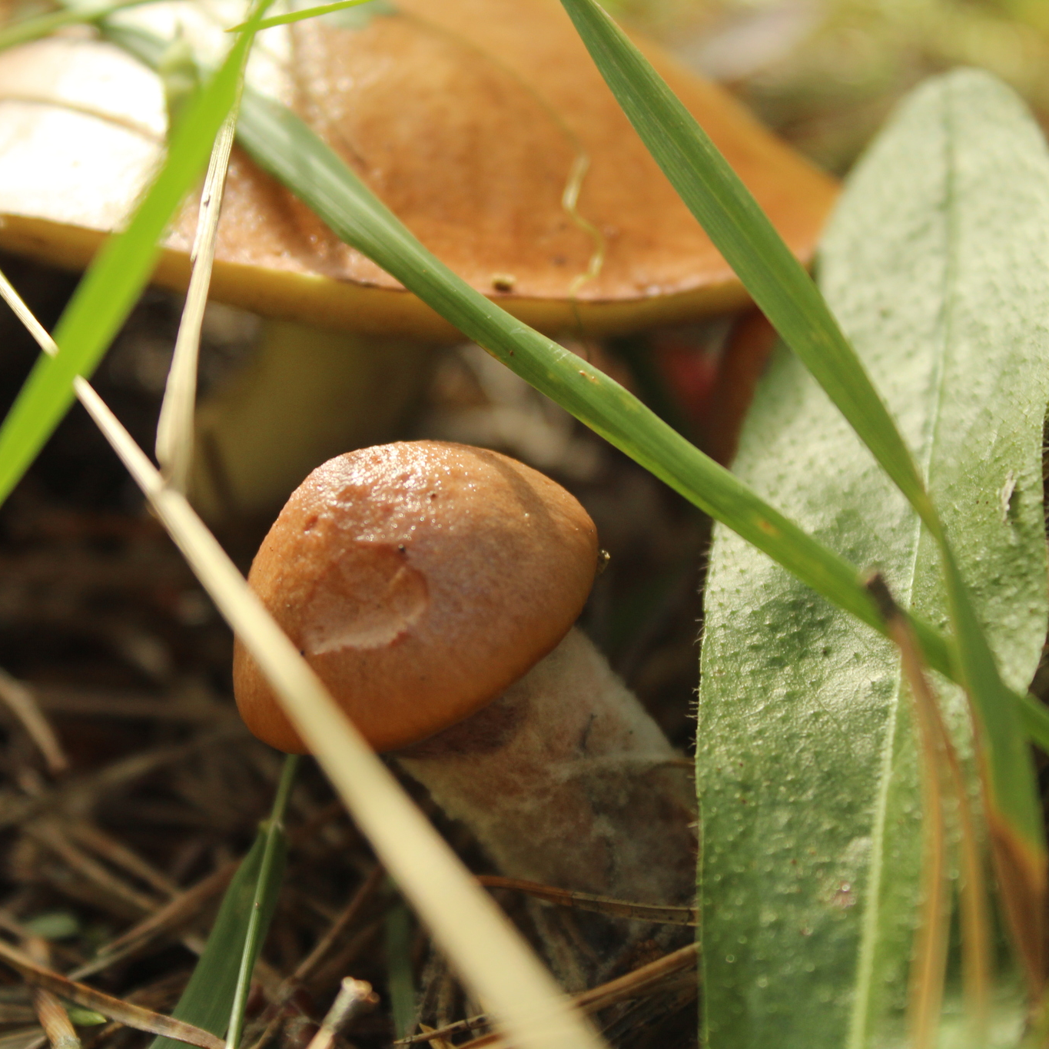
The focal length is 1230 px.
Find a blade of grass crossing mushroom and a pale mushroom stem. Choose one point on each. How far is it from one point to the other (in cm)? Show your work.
Blade of grass crossing mushroom: pixel (194, 320), depth: about 10.6 cm
Pale mushroom stem: pixel (570, 784), depth: about 12.5 cm
Gap across the image: about 5.6 cm
Depth gap = 12.5 - 10.6 = 1.9 cm
Total distance = sqrt(gap across the image^2 + depth gap^2) = sqrt(5.6^2 + 1.9^2) = 5.9 cm
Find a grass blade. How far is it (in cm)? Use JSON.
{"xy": [540, 357], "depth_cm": 11.1}
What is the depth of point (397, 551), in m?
0.11
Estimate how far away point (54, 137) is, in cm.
14.5
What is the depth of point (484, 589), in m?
0.11
